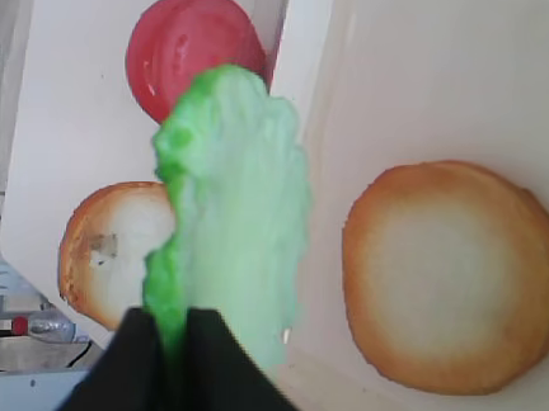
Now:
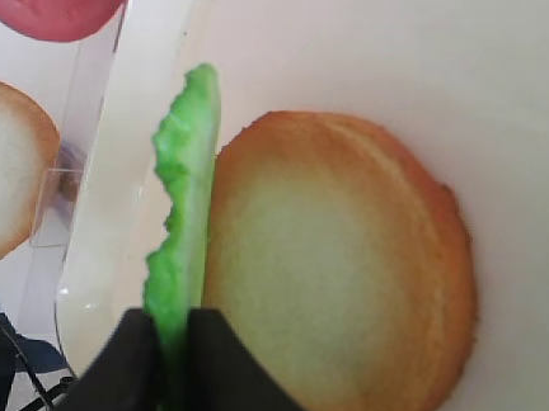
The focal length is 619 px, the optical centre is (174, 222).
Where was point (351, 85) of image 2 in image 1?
[447, 139]
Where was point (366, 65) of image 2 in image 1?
[456, 125]
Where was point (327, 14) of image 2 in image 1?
[421, 99]
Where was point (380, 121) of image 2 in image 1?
[474, 157]
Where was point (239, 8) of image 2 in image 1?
[351, 106]
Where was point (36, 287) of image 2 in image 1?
hidden
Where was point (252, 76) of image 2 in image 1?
[368, 148]
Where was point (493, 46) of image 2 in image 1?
[542, 98]
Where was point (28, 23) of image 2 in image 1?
hidden
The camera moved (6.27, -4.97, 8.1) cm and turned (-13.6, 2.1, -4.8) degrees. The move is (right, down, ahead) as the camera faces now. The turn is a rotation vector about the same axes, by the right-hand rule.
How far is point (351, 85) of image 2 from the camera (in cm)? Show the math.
Match in image 1: (447, 139)
Lens distortion: small
Without the rotation = (447, 139) rotated by (13.6, -2.1, 4.8) degrees = (448, 8)
Disparity in x = 448 - 351 = 97 px
Pixels from centre = 448 - 174 = 274 px
Depth = (focal length · move right - pixels from centre · move ahead) / disparity = (619 · 6.27 - 274 · 8.1) / 97 = (3881.13 - 2219.4) / 97 = 1661.73 / 97 = 17.1 cm
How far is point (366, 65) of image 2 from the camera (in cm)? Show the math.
Match in image 1: (456, 125)
Lens distortion: small
Without the rotation = (456, 125) rotated by (13.6, -2.1, 4.8) degrees = (460, -6)
Disparity in x = 460 - 366 = 94 px
Pixels from centre = 460 - 174 = 286 px
Depth = (focal length · move right - pixels from centre · move ahead) / disparity = (619 · 6.27 - 286 · 8.1) / 94 = (3881.13 - 2316.6) / 94 = 1564.53 / 94 = 16.6 cm
